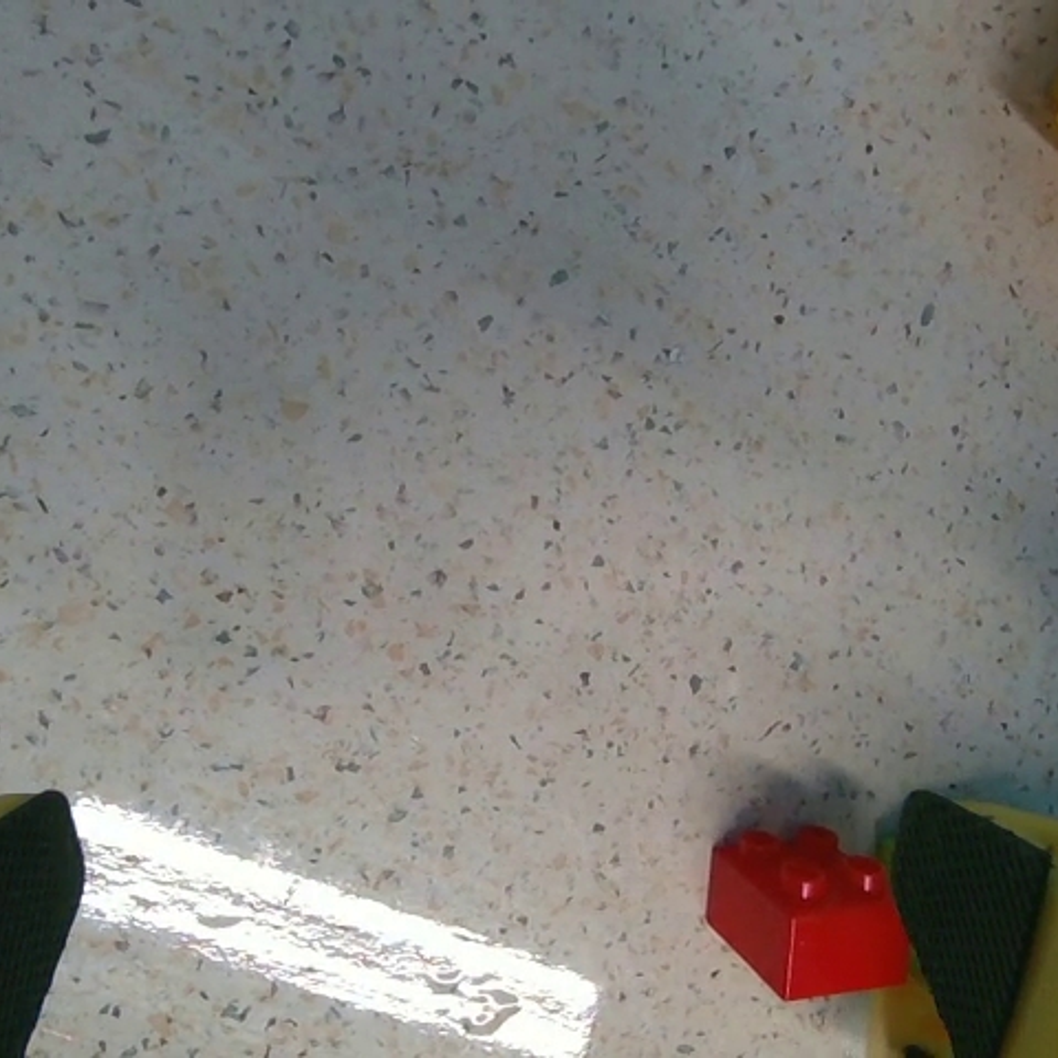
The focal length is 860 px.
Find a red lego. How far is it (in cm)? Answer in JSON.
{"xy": [801, 909], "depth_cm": 17.8}
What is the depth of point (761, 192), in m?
0.190
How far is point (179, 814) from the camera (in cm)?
17.1
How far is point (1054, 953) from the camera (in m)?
0.069
